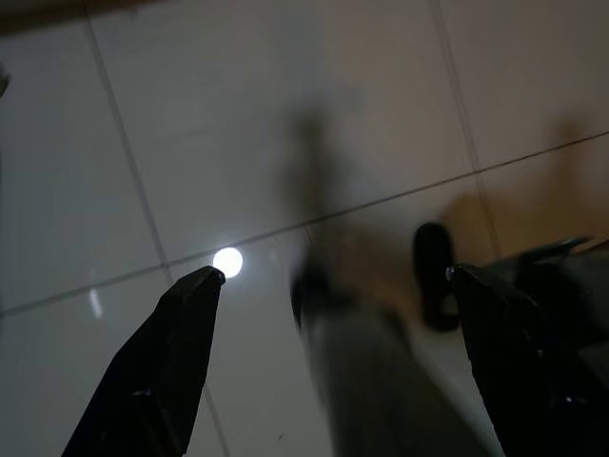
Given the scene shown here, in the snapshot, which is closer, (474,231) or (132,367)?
(132,367)

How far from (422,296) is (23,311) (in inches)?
27.77

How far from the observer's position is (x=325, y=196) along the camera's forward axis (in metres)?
0.69

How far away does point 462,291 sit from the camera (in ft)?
0.36

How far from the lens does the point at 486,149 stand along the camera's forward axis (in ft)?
2.37

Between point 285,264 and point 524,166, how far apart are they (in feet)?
1.63

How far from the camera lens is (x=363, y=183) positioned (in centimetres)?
70.0

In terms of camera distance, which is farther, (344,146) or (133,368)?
(344,146)

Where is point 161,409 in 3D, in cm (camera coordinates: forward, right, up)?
(6.9, -2.6, -3.3)

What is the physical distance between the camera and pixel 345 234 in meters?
0.70

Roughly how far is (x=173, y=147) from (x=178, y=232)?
0.15m

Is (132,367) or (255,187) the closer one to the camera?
(132,367)

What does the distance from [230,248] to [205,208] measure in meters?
0.08

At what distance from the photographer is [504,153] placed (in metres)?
0.73

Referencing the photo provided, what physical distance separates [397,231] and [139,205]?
18.24 inches

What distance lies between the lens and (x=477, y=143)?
0.72 m

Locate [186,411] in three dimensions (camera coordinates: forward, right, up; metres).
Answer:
(0.081, -0.025, -0.040)

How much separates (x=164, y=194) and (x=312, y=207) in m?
0.26

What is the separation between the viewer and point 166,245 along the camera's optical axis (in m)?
0.68

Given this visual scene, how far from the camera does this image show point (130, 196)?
668 mm

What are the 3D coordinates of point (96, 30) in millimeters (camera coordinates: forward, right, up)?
(655, -359, 332)
